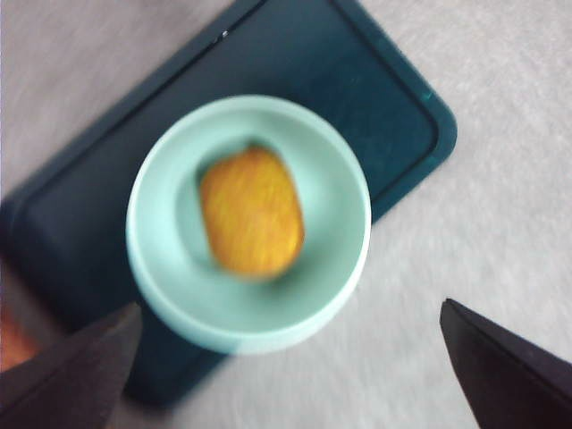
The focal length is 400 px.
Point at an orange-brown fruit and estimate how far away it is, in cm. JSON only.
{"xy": [250, 223], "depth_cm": 21.5}
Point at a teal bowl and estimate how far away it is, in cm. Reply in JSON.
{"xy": [171, 295], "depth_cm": 21.1}
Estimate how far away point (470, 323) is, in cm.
10.4
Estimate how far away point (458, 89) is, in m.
0.270
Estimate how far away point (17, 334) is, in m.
0.239
